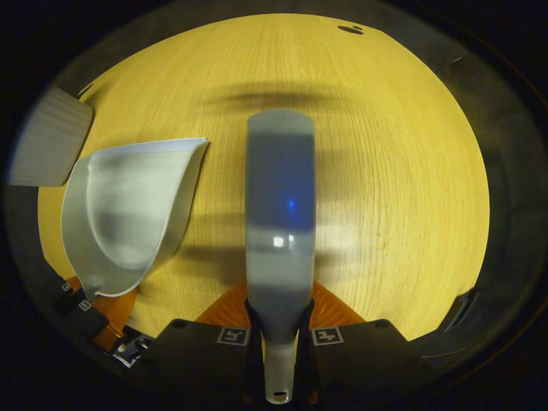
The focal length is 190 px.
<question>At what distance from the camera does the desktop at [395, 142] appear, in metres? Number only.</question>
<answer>0.137</answer>
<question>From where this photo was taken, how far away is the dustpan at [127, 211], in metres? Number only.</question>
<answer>0.138</answer>
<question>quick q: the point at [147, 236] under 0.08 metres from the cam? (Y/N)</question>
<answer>N</answer>
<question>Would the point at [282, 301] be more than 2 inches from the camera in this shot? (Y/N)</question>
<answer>Y</answer>
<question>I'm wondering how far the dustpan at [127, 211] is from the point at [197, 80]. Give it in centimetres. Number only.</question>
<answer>17.9</answer>
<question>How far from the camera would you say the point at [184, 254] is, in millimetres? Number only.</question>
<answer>139</answer>
